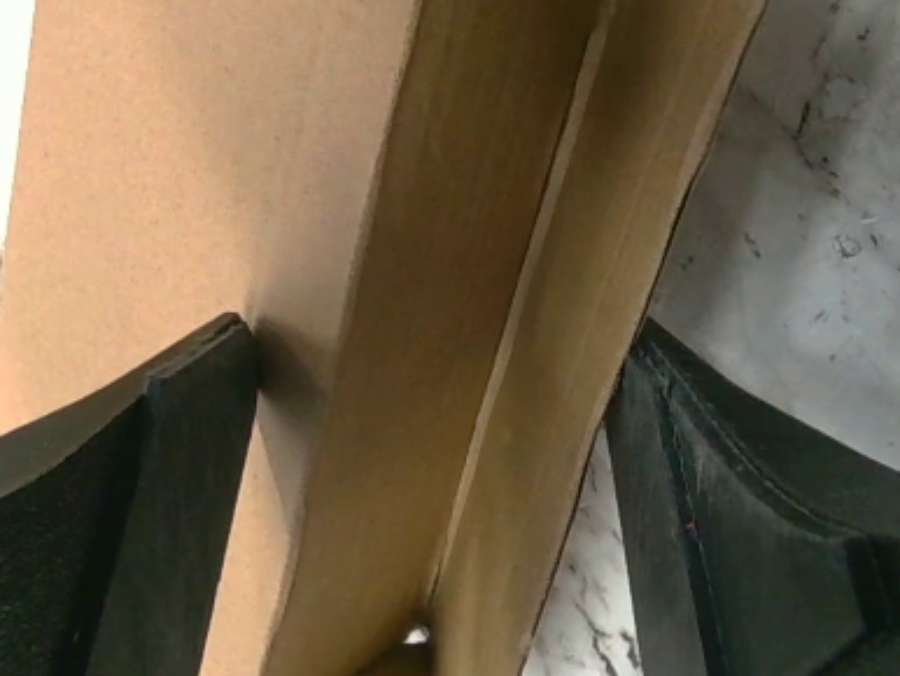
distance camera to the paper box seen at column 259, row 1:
5.4 inches
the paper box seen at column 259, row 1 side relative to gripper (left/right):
left
